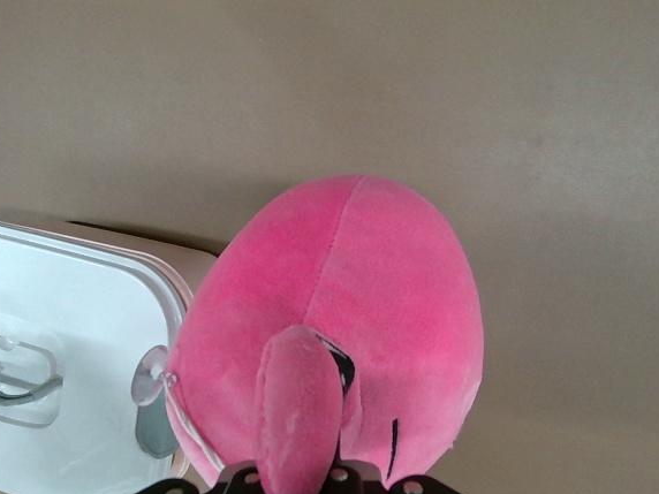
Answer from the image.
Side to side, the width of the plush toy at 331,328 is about 15.8 centimetres.
